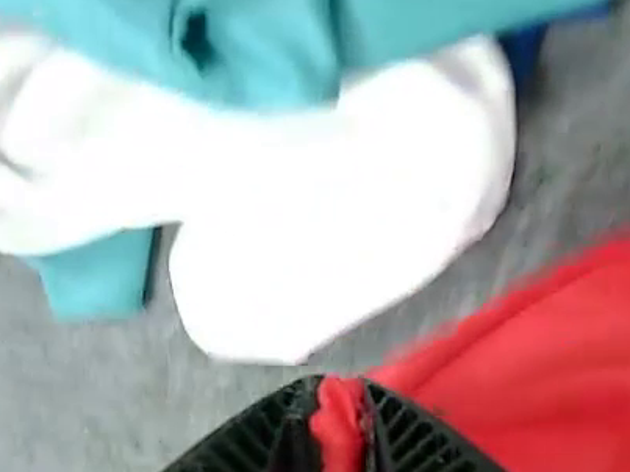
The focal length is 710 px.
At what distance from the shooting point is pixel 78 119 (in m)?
0.20

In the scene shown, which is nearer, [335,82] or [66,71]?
[335,82]

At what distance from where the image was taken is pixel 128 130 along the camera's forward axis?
0.20 metres

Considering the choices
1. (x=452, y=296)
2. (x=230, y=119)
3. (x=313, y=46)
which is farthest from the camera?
(x=452, y=296)

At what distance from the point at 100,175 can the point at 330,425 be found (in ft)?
0.39

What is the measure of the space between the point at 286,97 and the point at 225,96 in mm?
15

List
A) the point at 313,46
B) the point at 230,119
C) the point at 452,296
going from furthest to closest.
1. the point at 452,296
2. the point at 230,119
3. the point at 313,46

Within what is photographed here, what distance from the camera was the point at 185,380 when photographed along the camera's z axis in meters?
0.26

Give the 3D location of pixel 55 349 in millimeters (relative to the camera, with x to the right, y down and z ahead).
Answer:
(-93, 41, 263)

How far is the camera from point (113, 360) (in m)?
0.26

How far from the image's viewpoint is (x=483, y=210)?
190mm

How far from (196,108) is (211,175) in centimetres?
1.9

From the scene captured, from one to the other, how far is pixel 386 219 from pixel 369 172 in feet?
0.04

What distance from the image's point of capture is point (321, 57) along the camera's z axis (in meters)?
0.16

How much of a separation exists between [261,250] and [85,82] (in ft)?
0.21

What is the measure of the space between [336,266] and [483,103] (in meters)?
0.06

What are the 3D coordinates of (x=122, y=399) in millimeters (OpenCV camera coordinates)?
(-70, 60, 262)

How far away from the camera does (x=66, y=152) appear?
205mm

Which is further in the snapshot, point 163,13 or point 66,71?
point 66,71

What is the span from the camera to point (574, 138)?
228 millimetres

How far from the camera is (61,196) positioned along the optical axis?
21.0cm

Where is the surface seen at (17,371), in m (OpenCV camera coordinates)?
(-0.109, 0.050, 0.269)

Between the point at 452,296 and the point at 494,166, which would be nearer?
the point at 494,166
